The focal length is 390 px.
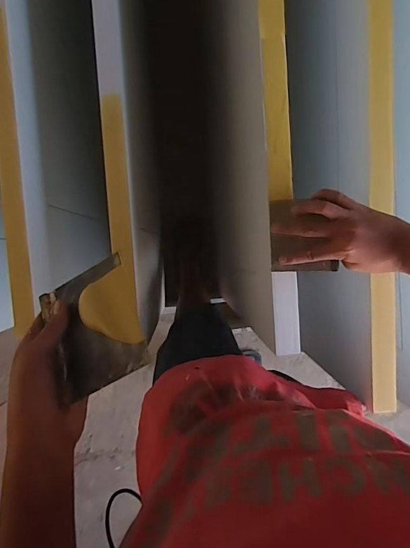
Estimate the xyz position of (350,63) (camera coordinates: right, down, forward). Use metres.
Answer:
(0.236, -0.343, 0.635)

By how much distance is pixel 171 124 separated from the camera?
52.17 inches

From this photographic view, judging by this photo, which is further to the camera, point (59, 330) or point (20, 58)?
point (20, 58)

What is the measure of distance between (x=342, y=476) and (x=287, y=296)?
0.272m

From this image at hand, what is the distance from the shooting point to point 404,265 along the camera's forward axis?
19.04 inches

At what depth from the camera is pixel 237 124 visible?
1.020m

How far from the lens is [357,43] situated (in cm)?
61.7

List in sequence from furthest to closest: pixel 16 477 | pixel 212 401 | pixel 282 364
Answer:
1. pixel 282 364
2. pixel 212 401
3. pixel 16 477

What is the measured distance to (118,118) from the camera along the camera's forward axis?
24.92 inches

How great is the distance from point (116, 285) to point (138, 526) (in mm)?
213

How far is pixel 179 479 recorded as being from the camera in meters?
0.372

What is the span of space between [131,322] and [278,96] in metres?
0.370

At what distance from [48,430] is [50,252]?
476 millimetres

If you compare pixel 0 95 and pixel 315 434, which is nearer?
pixel 315 434

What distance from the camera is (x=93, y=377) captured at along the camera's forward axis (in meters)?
0.357

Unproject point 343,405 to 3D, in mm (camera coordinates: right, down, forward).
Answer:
(207, 196, 581)

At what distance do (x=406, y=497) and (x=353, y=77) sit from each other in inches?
23.69

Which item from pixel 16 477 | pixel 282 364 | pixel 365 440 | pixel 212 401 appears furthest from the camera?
pixel 282 364

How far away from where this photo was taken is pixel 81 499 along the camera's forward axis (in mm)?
1413

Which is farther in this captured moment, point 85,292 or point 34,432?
point 85,292

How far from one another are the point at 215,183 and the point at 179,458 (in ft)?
3.552

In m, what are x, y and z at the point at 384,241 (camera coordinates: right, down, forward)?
(0.224, -0.041, 0.485)

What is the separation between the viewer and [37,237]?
68.9cm
